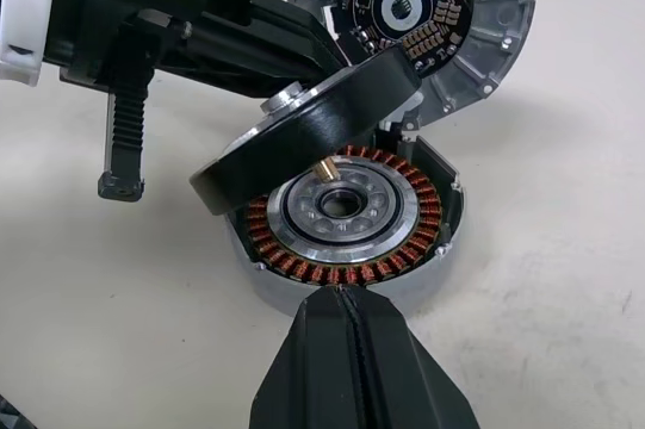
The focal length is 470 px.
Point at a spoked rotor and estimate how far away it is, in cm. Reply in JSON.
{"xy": [307, 125], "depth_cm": 13.2}
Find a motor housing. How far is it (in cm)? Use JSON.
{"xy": [347, 219], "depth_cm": 18.6}
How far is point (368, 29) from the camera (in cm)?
19.4
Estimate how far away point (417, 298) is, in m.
0.19
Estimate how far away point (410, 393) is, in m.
0.06
